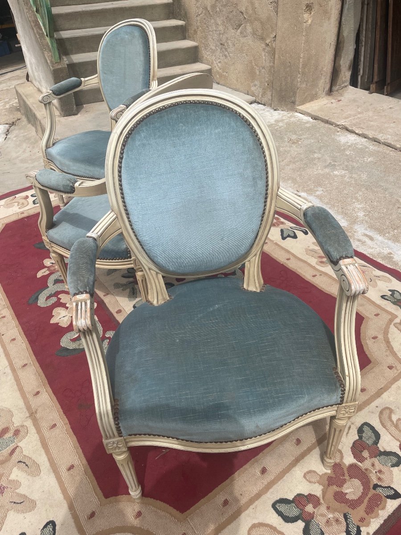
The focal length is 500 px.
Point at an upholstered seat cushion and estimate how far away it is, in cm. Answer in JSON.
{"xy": [220, 362], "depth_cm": 121.3}
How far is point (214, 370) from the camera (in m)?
1.199
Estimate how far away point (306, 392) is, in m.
1.166
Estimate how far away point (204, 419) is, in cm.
114.2
